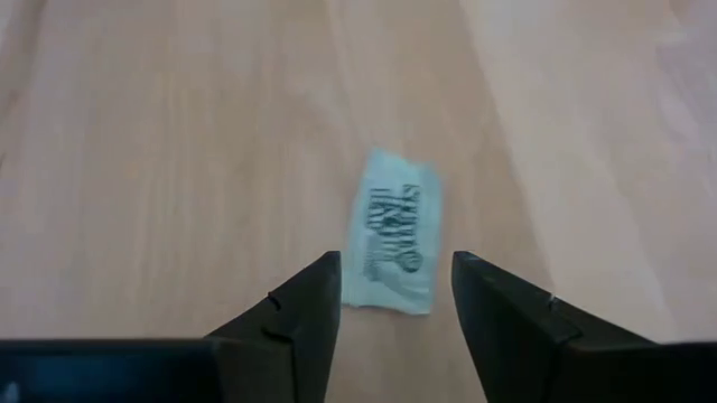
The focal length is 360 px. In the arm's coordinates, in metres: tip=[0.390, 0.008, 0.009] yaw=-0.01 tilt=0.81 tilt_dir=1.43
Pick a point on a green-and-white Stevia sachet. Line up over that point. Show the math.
Green-and-white Stevia sachet: pixel (389, 243)
Spot straight below the gripper: (385, 277)
Error right in the image ~ 0.002 m
Error up in the image ~ 0.012 m
Image right, in the arm's axes = (cos(yaw), sin(yaw)) = (cos(-0.01), sin(-0.01)) = (1.000, -0.010)
Image up, in the arm's axes = (-sin(yaw), cos(yaw)) = (0.010, 1.000)
Move = error right * image right + error up * image up = 0.002 * (1.000, -0.010) + 0.012 * (0.010, 1.000) = (0.002, 0.012) m
Goal = tip + move = (0.390, 0.008) + (0.002, 0.012) = (0.392, 0.020) m
Length of the move = sqrt(0.002**2 + 0.012**2) = 0.012 m
Lined up before the move (within 0.02 m)? 0.012 < 0.02, so yes
